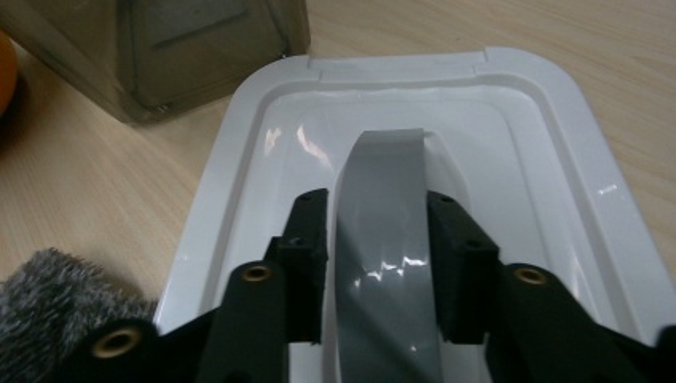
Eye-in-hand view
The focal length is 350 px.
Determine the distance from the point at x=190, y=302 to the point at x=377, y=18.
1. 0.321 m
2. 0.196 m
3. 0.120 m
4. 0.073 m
2.

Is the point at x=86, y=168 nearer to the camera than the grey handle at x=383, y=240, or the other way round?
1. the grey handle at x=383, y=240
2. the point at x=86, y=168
1.

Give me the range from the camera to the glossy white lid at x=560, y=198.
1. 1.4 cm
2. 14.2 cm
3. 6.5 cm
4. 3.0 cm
2.

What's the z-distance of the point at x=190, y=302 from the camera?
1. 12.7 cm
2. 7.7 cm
1.

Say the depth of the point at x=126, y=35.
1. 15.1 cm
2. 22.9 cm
1.

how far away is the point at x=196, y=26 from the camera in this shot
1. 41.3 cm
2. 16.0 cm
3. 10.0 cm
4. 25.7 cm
2.

